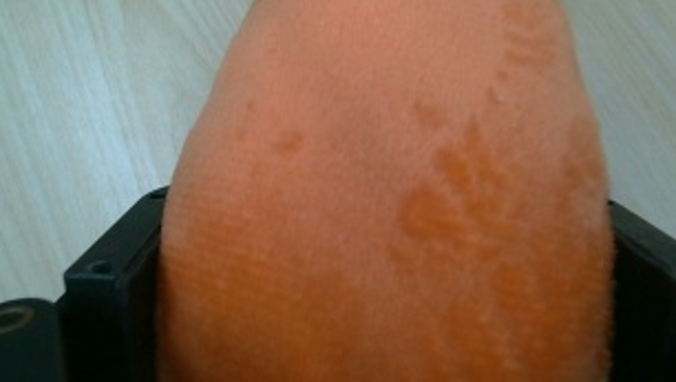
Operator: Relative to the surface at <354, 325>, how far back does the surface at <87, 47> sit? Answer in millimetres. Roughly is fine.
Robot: Close to 80 mm.
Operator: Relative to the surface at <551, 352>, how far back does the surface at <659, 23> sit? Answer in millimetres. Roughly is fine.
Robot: Close to 73 mm.
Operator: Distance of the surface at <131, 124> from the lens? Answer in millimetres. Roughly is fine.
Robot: 134 mm.
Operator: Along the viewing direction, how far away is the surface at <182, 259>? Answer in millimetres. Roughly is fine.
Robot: Looks like 66 mm.
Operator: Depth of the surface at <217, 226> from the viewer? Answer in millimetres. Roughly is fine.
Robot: Approximately 63 mm.
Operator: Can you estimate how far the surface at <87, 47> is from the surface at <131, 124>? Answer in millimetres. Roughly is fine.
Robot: It comes to 28 mm.
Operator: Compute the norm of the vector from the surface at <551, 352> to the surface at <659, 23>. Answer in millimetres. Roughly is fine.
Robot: ~118 mm
